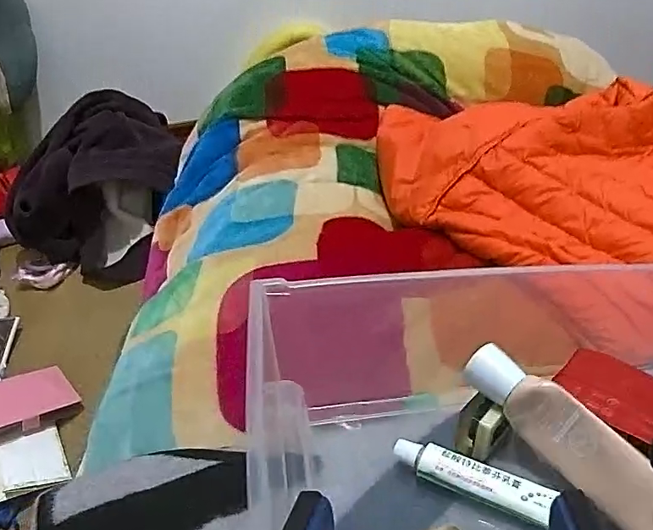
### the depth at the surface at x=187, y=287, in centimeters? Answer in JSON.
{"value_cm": 50.5}

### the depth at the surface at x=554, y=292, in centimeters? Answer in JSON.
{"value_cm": 23.8}

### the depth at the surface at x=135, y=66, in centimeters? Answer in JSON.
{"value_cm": 153.5}

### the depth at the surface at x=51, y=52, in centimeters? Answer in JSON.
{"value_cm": 145.0}

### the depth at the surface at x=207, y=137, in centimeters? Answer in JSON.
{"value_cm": 72.5}

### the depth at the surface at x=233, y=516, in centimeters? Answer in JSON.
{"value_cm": 20.6}

